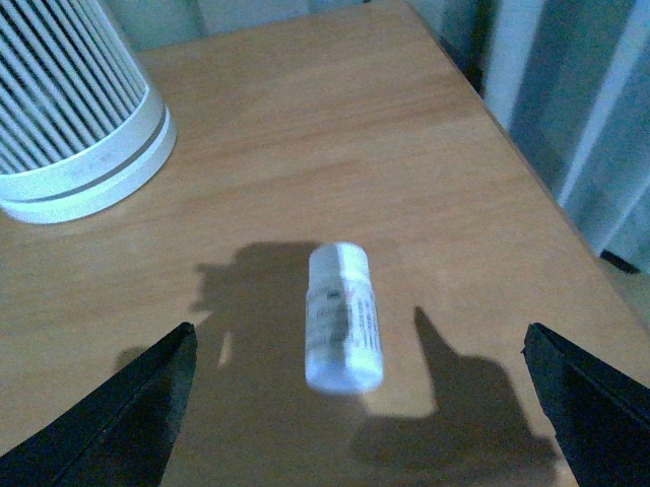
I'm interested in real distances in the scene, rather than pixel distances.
Work out how far point [537, 196] is from point [369, 332].
Answer: roughly 134 millimetres
Depth check: which is nearer the camera, point [348, 23] or point [537, 196]?
Answer: Closer: point [537, 196]
Depth reading at point [205, 67]?
Answer: About 364 millimetres.
